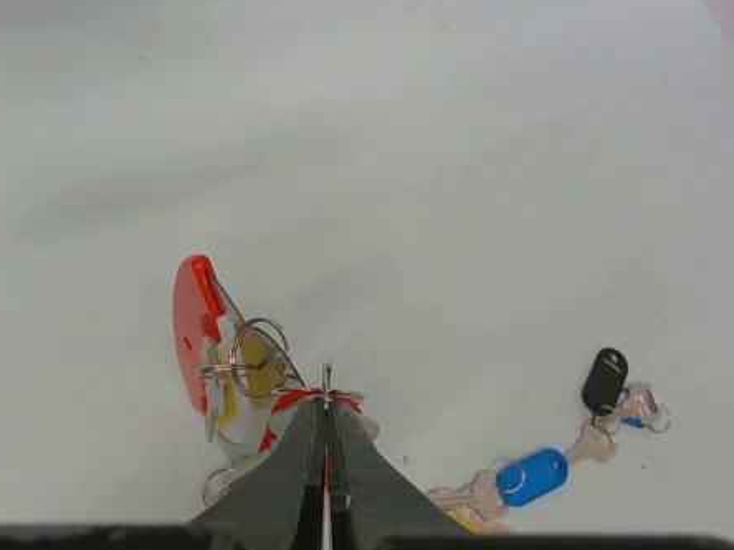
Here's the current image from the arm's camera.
Query: Suppose a robot drags the black-tagged key seen at (609, 374) a little to the right. Relative to the image, is that away from the centre or toward the centre?
Options: toward the centre | away from the centre
Result: away from the centre
Query: To protect a centred gripper from the black-tagged key seen at (609, 374), on which side should a bumper pad go, left or right?
Options: left | right
Result: right
